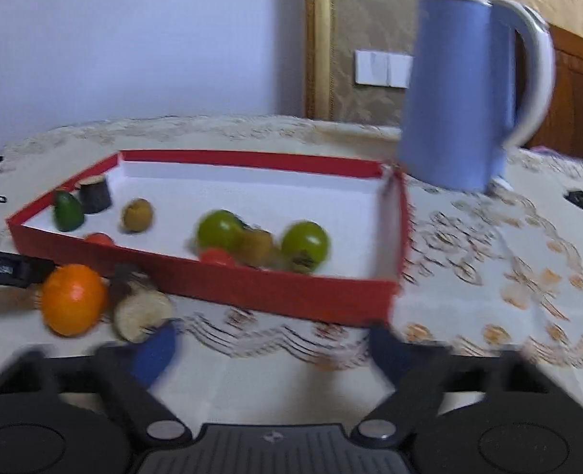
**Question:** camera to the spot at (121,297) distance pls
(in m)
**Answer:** That's 0.17 metres.

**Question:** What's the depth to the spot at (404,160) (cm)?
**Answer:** That's 43 centimetres.

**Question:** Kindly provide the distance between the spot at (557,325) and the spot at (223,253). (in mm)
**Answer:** Roughly 232 millimetres in a straight line.

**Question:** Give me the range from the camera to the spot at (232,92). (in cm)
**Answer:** It's roughly 94 centimetres from the lens.

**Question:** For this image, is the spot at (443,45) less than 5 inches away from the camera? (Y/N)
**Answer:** N

